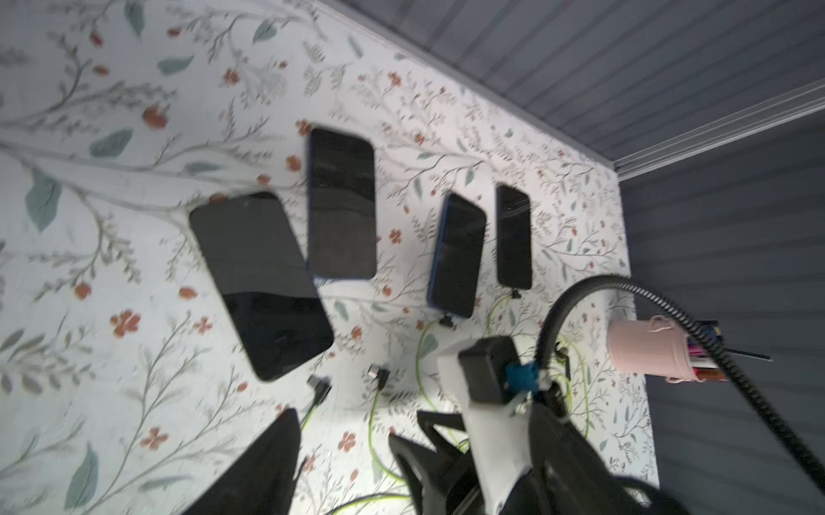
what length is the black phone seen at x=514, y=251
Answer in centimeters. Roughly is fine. about 15 centimeters
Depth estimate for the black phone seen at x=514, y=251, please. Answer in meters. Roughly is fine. about 0.43 meters
